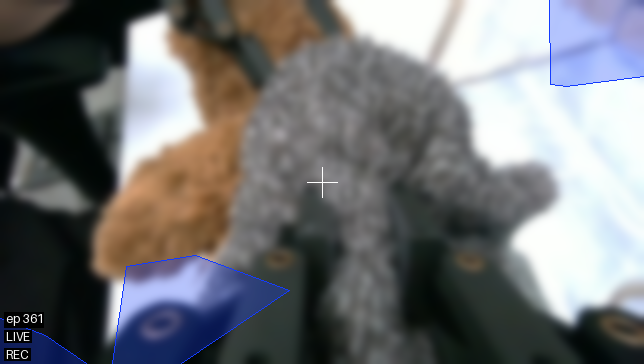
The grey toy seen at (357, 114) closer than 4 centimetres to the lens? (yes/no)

No

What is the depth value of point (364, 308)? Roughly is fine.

Around 7 centimetres

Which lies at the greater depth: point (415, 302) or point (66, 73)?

Point (66, 73)

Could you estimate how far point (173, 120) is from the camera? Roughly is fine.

Around 35 centimetres

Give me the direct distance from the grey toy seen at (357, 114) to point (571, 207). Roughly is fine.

Around 23 centimetres

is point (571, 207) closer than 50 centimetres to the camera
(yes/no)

Yes

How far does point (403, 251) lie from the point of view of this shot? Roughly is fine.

Around 8 centimetres

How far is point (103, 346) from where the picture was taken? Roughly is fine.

Around 30 centimetres

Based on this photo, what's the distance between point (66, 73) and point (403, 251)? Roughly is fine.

Around 44 centimetres

